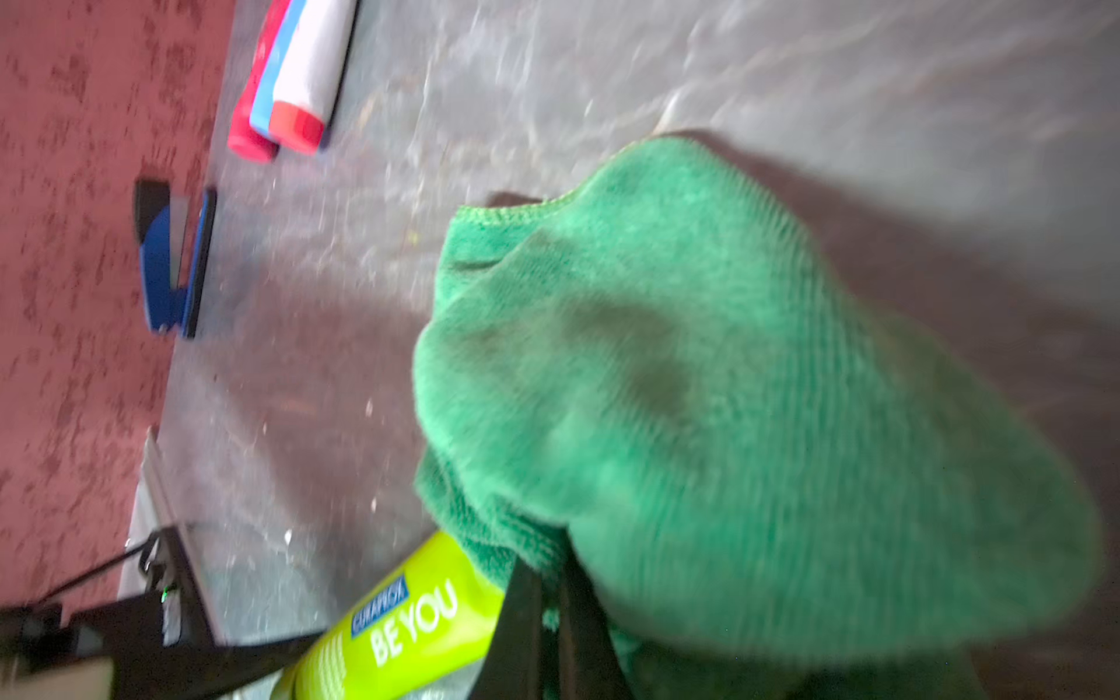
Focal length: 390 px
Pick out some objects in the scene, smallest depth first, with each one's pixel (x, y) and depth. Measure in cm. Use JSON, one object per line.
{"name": "yellow-green toothpaste tube", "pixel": [434, 616], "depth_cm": 12.8}
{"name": "white tube with red cap", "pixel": [308, 79], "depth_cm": 23.9}
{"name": "blue stapler", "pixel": [167, 305], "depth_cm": 41.7}

